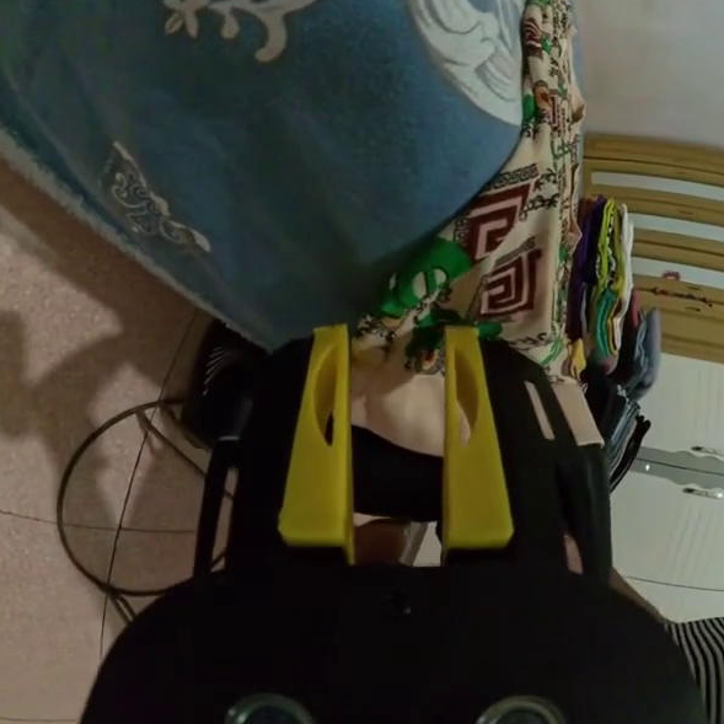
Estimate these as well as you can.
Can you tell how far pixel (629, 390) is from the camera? 1.713m
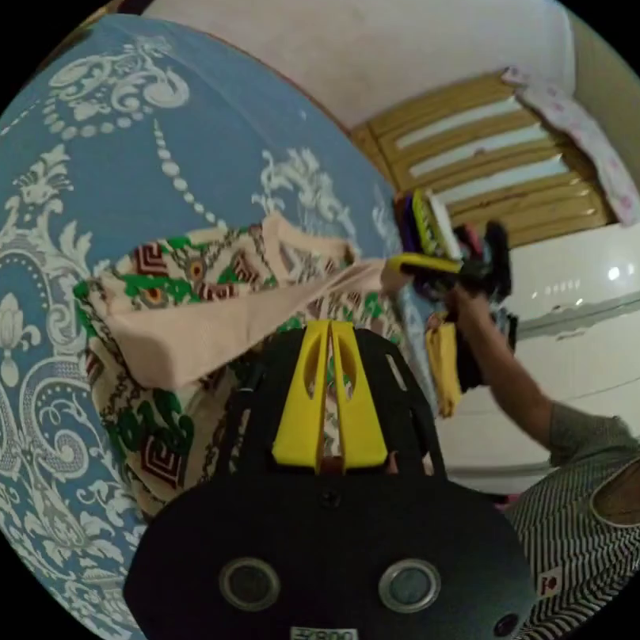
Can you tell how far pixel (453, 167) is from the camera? 2.024m
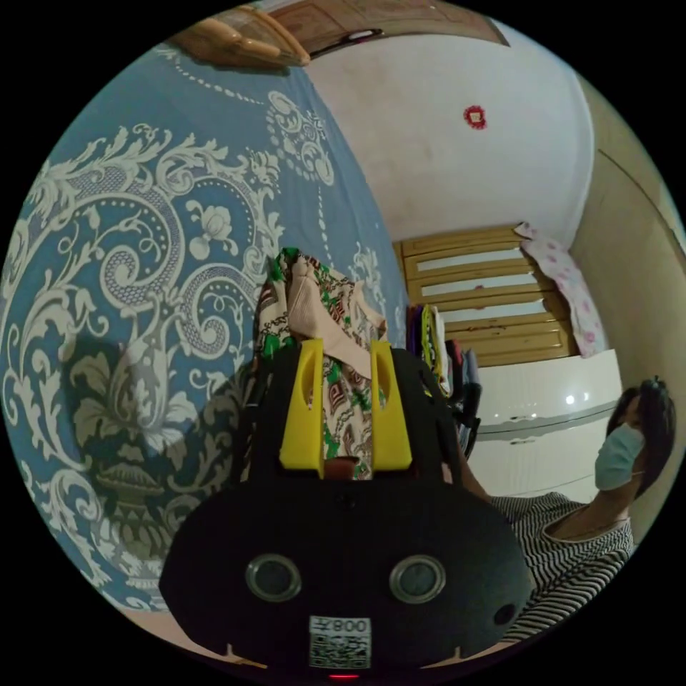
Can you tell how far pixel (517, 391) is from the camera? 1.888m
